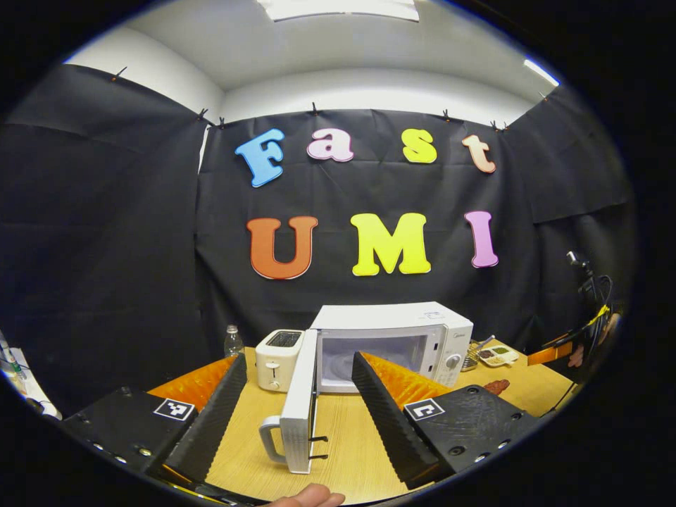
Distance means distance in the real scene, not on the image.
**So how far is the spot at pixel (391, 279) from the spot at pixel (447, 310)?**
34.2 cm

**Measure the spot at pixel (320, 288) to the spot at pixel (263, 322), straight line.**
30.0 cm

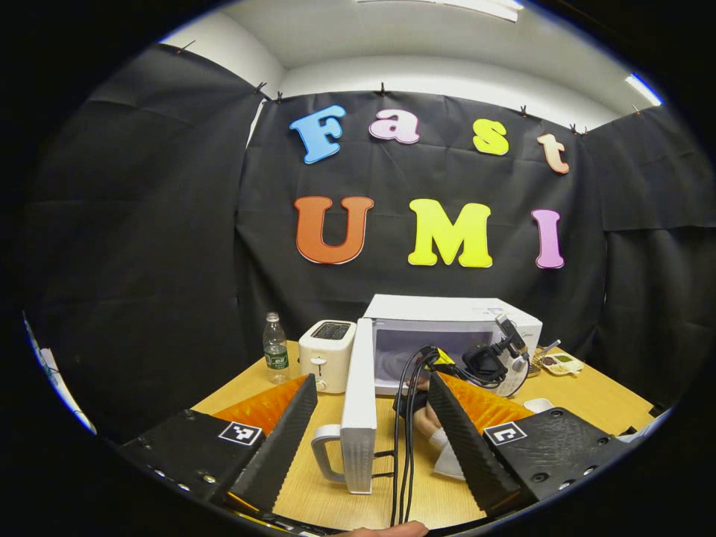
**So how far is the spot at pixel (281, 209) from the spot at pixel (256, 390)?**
75.7 cm

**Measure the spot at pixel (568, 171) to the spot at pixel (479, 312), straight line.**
105.6 cm

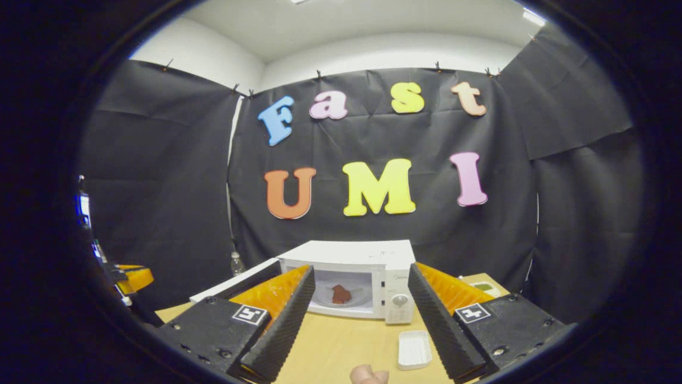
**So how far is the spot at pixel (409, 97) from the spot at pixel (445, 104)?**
22.8 cm

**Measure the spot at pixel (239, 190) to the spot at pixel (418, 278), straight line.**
125.1 cm

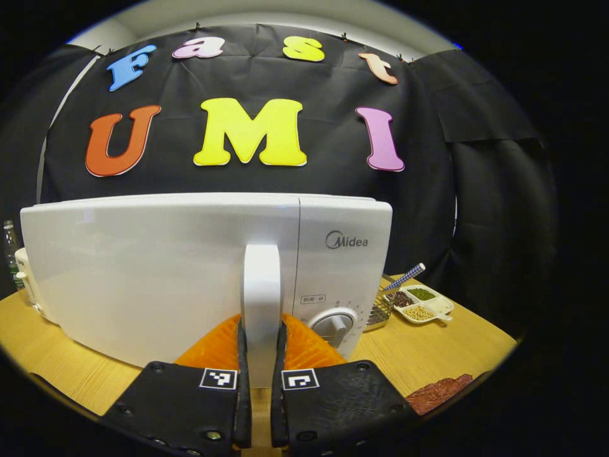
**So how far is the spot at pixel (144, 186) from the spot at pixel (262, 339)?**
60.0 cm

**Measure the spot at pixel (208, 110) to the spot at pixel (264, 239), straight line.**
62.0 cm

